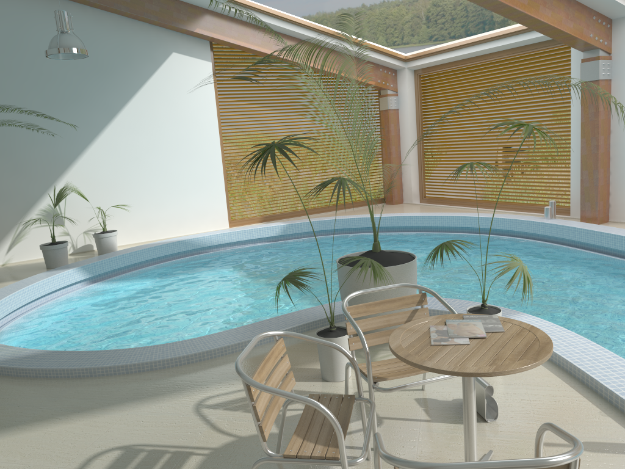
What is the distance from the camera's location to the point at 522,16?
721 centimetres

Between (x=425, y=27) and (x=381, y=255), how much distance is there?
1431cm

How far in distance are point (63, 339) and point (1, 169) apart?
14.5 feet

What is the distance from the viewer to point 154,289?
25.2 feet

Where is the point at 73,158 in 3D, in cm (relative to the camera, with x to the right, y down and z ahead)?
(-413, -131, 936)

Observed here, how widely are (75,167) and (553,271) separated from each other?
306 inches

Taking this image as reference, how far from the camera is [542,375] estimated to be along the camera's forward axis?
3583 millimetres

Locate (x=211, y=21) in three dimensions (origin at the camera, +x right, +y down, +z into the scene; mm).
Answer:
(-1868, -3933, 10008)

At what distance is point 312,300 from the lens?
656 centimetres

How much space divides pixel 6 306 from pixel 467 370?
614cm

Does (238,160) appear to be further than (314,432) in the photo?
Yes

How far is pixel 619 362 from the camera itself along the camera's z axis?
11.5 feet

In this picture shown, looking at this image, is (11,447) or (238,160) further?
(238,160)

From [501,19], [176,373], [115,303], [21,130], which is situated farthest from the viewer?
[501,19]

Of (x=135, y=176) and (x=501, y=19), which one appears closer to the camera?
(x=135, y=176)

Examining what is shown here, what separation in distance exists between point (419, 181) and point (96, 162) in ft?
22.9

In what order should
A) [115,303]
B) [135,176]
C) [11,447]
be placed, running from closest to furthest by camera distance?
[11,447]
[115,303]
[135,176]

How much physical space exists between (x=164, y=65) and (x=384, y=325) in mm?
8300

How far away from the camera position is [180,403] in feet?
11.8

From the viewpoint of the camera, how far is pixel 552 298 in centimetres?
590

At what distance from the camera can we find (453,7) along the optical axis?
16.5m

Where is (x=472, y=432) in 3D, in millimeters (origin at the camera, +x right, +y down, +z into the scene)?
(727, 899, 2465)

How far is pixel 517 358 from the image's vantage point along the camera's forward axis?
218 centimetres
